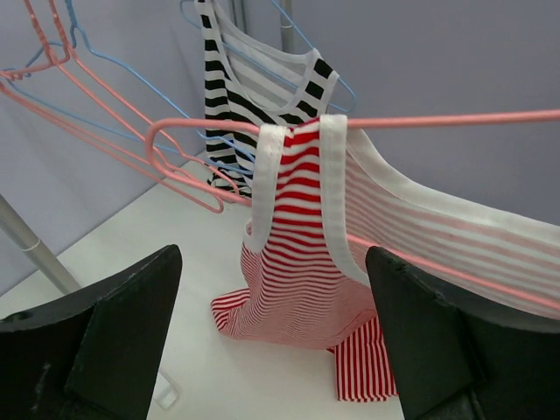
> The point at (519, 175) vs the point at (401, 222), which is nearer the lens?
The point at (401, 222).
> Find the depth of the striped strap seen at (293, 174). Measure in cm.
I'd estimate 16.1 centimetres.
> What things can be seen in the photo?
Striped sleeveless tops, pink and blue hangers, metal poles and two dark gripper fingers are in view.
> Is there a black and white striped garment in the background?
Yes, a black and white striped top is hanging in the background.
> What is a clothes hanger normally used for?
Hanging up clothes.
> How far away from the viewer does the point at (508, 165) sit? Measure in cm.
The camera is 62.1 centimetres from the point at (508, 165).
